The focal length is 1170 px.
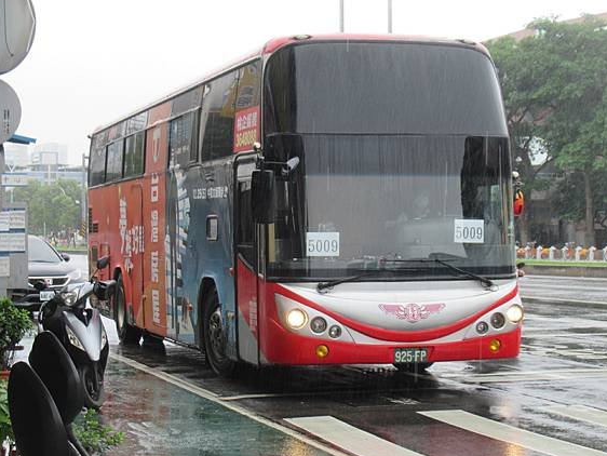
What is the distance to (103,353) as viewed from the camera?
10621 mm

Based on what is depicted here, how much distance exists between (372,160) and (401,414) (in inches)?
92.4

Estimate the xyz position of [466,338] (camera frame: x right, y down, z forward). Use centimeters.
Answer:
(150, 102, 1086)

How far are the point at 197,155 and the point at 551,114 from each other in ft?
184

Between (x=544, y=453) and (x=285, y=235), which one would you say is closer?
(x=544, y=453)

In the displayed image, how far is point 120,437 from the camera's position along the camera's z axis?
6.18 metres

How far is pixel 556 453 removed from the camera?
827cm

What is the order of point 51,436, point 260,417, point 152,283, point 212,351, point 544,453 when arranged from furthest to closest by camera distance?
1. point 152,283
2. point 212,351
3. point 260,417
4. point 544,453
5. point 51,436

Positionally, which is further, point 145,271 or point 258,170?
point 145,271

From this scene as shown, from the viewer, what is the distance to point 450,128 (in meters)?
11.1

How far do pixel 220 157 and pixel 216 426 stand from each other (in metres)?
3.83

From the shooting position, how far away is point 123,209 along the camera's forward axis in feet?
57.2

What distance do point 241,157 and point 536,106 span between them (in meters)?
57.1

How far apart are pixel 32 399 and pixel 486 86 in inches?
336

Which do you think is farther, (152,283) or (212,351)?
(152,283)

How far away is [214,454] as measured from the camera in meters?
8.32

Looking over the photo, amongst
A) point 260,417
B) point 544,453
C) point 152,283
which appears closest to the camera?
point 544,453

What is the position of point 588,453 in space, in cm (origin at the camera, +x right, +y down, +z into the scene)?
(200, 158, 825)

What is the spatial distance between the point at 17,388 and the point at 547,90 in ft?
206

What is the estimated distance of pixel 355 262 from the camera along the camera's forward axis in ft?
35.1

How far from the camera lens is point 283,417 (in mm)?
10042

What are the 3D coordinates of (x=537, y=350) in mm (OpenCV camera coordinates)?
(3083, 1616, 15492)

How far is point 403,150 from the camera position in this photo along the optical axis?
10.9 m
